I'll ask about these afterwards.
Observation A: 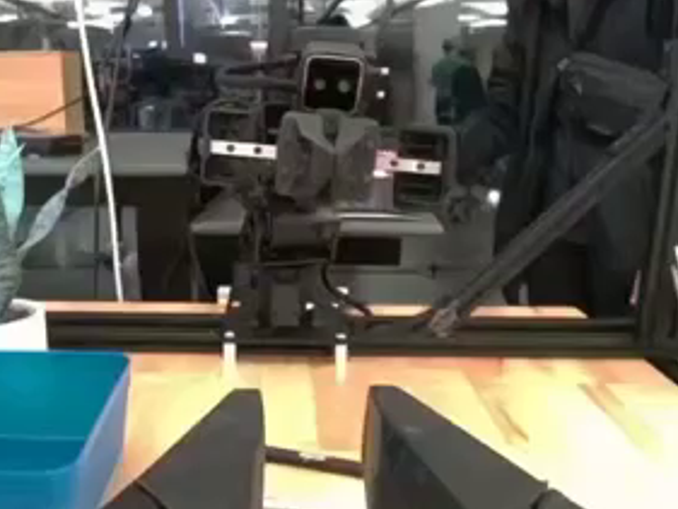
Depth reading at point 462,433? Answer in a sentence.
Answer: The depth of point 462,433 is 0.088 metres.
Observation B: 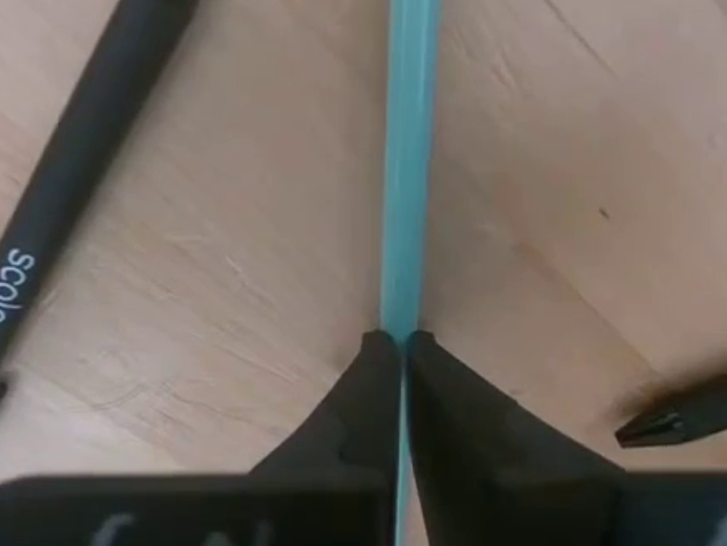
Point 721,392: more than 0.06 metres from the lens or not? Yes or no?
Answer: yes
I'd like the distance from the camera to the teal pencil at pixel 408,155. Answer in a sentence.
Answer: Looking through the camera, the teal pencil at pixel 408,155 is about 0.094 metres away.
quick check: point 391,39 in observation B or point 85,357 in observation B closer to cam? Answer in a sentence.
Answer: Point 391,39 in observation B and point 85,357 in observation B differ in depth, and the closer of them is point 391,39 in observation B.
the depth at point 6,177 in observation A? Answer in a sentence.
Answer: The camera's distance to point 6,177 in observation A comes out to 0.587 metres.
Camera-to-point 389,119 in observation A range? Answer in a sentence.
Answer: Point 389,119 in observation A lies at roughly 0.611 metres from the camera.
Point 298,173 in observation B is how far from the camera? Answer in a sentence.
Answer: The depth of point 298,173 in observation B is 0.098 metres.
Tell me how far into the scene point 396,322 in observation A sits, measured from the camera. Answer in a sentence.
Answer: In camera coordinates, point 396,322 in observation A has a depth of 0.772 metres.
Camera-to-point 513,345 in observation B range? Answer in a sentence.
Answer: Point 513,345 in observation B lies at roughly 0.113 metres from the camera.
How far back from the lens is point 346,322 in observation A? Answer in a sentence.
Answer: The camera is separated from point 346,322 in observation A by 0.768 metres.
